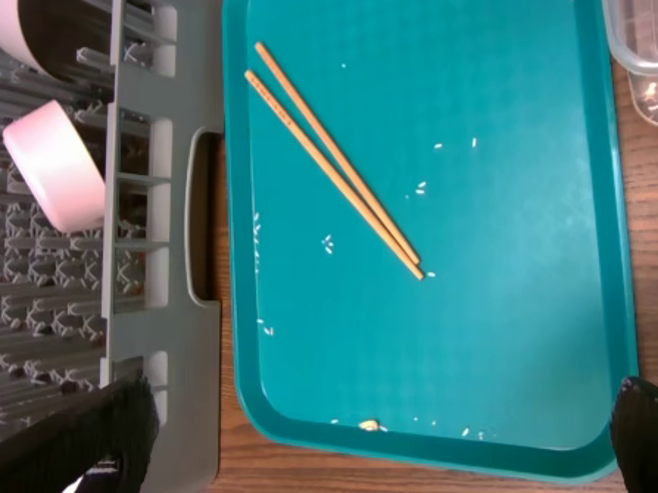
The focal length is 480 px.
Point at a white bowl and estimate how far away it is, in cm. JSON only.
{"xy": [43, 142], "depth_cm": 37.9}
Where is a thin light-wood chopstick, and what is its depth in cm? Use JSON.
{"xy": [256, 83], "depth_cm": 41.4}
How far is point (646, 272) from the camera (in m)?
0.279
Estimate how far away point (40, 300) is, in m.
0.489
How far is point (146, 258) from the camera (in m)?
0.384
